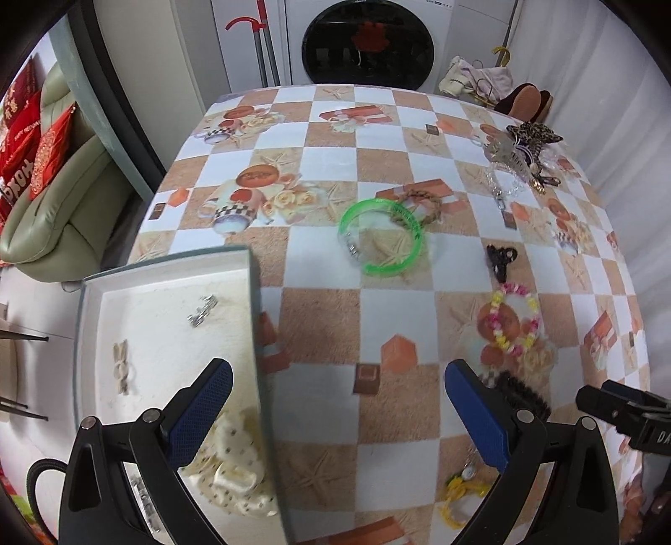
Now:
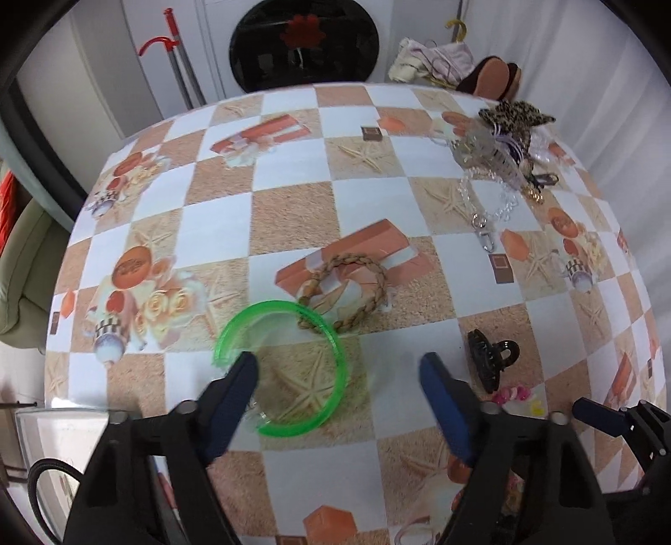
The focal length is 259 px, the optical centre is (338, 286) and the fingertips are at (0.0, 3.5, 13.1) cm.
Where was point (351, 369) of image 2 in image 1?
[421, 246]
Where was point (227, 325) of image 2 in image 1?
[345, 214]
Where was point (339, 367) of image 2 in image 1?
[416, 241]
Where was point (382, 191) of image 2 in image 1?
[438, 164]
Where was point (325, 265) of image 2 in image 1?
[406, 193]
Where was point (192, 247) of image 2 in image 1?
[314, 170]
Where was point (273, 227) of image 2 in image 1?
[372, 169]
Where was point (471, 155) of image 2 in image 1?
[496, 154]
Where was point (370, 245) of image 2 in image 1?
[432, 189]
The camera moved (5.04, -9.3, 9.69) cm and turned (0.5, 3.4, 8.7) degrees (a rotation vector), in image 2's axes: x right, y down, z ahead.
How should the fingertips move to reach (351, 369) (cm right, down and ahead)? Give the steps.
In image 1: (421, 246)
Lens distortion: small
With the camera's turn undone = (421, 246) rotated by (-0.5, -3.4, -8.7) degrees = (398, 238)
Disparity in y = 238 - 369 = -131 px
Pixels from centre = 238 - 286 = -48 px
Depth = (focal length · move down - pixels from centre · move ahead) / disparity = (259 · (-9.3) - (-48) · 9.69) / (-131) = (-2408.7 - (-465.12)) / (-131) = -1943.58 / (-131) = 14.8 cm
Right of the camera ≈ 0.8 cm
Down from the camera ≈ 4.9 cm
Offset = (right, down, depth) - fingertips = (0.8, 4.9, 14.8) - (0.0, 3.5, 13.1) = (0.8, 1.4, 1.7) cm
Between the fingers? no
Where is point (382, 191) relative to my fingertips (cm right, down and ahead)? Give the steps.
In image 1: (438, 164)
Lens distortion: too large to triangulate
Depth ≈ 19.7 cm
Right of the camera ≈ 3.5 cm
Down from the camera ≈ -7.6 cm
Offset = (right, down, depth) - fingertips = (3.5, -7.6, 19.7) - (0.0, 3.5, 13.1) = (3.5, -11.1, 6.6) cm
Between the fingers? no
